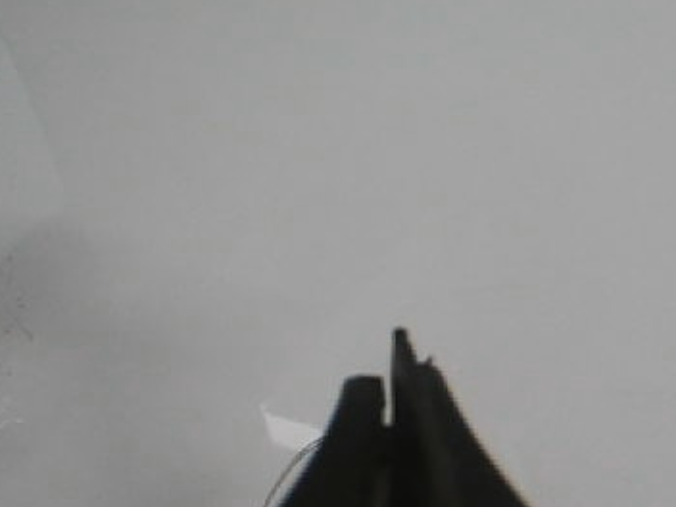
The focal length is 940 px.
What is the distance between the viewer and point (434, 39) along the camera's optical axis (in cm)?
54.9

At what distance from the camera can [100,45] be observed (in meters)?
0.70

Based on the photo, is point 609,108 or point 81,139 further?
point 81,139

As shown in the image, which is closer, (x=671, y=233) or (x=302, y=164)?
(x=671, y=233)

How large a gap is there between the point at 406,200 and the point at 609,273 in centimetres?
12.4

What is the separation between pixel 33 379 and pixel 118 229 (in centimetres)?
10.6

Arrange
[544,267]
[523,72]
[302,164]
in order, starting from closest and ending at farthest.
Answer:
[544,267] < [523,72] < [302,164]

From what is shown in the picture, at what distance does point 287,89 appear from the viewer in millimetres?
595

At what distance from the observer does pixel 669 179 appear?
45.1 cm

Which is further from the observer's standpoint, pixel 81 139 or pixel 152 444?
pixel 81 139

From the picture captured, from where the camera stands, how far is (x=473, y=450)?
0.09 meters

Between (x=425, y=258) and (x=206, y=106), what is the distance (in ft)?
0.68

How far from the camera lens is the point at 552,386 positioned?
1.462ft

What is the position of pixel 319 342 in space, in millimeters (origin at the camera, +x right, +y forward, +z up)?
(-10, 521, -48)

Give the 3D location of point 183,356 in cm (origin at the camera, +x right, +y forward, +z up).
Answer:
(-9.0, 56.2, -5.9)

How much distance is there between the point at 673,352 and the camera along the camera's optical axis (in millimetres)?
423

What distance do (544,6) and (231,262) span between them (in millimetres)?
235

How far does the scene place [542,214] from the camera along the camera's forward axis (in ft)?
1.57

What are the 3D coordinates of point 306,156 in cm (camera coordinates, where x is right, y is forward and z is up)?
(-1.9, 56.9, 5.9)

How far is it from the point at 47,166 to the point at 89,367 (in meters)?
0.17

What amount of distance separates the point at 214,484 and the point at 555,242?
222 mm

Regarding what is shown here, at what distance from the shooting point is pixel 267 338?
538 mm

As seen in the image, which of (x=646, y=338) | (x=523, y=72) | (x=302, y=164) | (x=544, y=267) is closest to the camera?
(x=646, y=338)
